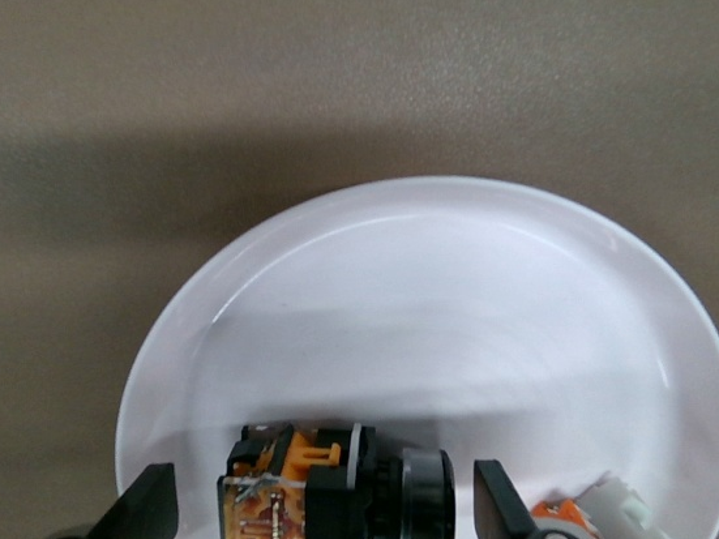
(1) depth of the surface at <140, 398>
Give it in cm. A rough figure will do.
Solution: 15
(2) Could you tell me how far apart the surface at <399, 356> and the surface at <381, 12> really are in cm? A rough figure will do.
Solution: 10
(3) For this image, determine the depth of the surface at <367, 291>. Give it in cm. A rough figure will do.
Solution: 15
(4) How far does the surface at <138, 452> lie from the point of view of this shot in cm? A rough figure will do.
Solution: 15
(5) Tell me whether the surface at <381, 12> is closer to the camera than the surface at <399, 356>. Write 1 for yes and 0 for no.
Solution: 1
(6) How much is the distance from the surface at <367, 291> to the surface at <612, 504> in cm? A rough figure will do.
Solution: 11
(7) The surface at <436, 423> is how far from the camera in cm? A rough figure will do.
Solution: 16
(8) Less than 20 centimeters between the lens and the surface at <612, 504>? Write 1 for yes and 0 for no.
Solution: 1
